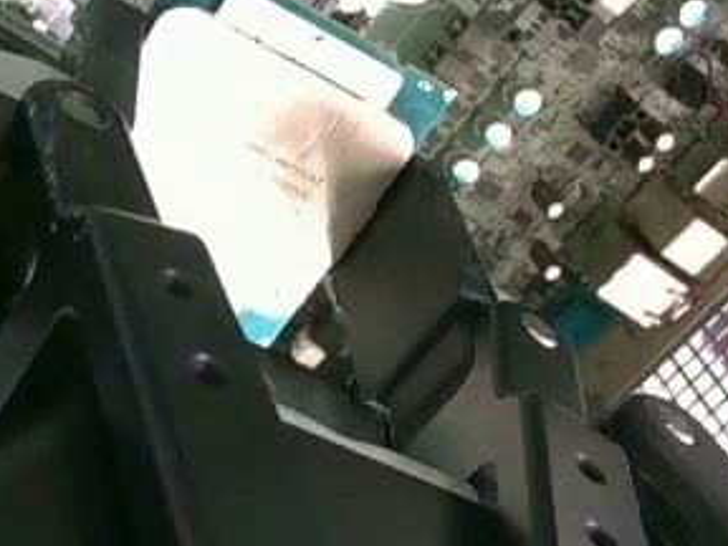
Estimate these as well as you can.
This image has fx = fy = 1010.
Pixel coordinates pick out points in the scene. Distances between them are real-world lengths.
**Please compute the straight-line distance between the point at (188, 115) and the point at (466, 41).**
15.4 cm

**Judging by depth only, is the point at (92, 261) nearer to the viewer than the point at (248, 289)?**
Yes

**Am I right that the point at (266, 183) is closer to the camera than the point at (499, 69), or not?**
Yes

